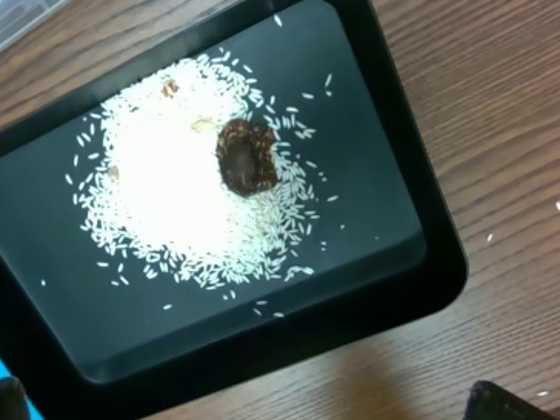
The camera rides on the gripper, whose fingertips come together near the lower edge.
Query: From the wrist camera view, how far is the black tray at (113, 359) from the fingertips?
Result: 10.7 in
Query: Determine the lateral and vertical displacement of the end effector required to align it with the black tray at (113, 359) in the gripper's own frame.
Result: left 3.6 in, then down 6.2 in
